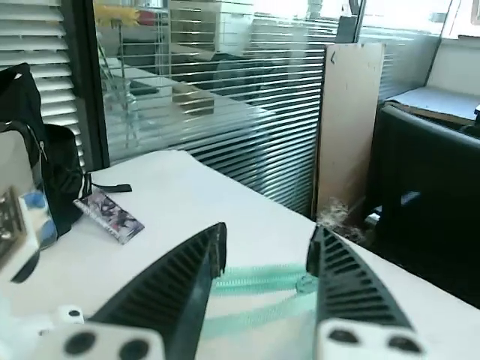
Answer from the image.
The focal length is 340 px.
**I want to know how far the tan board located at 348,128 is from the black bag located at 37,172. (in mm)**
1066 millimeters

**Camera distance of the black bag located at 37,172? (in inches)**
16.8 inches

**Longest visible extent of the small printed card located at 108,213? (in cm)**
9.5 centimeters

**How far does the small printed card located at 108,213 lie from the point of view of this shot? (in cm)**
50.7 centimeters

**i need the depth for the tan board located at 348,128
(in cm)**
126.0 centimeters

